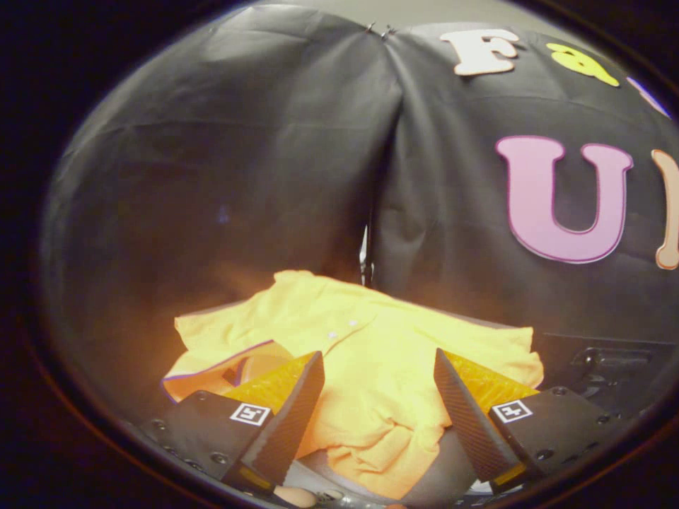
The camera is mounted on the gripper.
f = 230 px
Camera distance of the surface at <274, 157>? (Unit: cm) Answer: 40.8cm
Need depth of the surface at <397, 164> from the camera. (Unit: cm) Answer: 51.7cm
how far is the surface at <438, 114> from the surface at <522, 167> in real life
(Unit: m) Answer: 0.252m
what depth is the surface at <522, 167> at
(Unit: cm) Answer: 32.9cm
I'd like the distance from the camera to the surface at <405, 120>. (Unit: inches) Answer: 18.8in
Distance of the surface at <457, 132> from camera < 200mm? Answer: no
